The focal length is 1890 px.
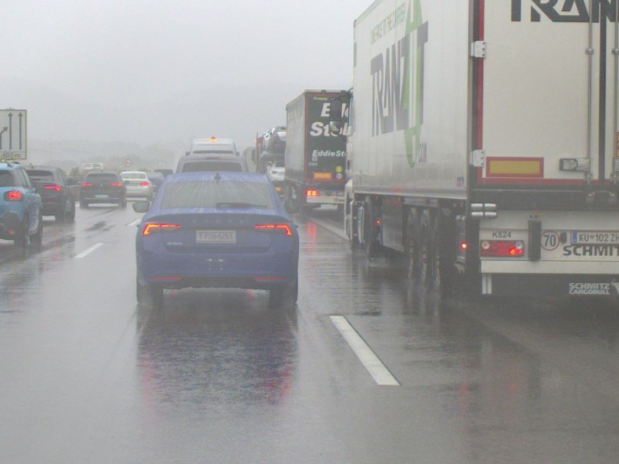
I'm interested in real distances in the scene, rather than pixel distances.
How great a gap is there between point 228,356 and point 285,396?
0.71m

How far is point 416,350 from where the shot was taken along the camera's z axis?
18.1 m

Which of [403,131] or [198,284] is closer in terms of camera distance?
[403,131]

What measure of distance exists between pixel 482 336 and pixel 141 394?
11.9 ft

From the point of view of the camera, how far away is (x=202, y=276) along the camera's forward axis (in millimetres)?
19266

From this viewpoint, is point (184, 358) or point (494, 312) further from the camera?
point (184, 358)

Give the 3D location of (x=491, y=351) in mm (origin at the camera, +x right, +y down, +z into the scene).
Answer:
(1732, 1128, 18095)

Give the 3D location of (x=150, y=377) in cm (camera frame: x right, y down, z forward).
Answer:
(-163, 147, 1931)

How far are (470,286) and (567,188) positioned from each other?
131 cm

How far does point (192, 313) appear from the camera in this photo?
19284 millimetres

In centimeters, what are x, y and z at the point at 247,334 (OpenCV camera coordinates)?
(-63, 104, 1933)

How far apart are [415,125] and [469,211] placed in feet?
3.19

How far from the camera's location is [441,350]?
18107 millimetres

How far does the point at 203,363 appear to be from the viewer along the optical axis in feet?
63.2

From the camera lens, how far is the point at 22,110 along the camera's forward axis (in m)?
75.3

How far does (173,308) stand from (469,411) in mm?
3357

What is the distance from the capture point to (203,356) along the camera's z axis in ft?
63.3

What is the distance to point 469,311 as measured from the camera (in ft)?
59.6

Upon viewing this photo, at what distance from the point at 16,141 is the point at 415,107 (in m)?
58.6

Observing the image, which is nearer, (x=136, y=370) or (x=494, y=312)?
(x=494, y=312)

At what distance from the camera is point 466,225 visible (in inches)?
716
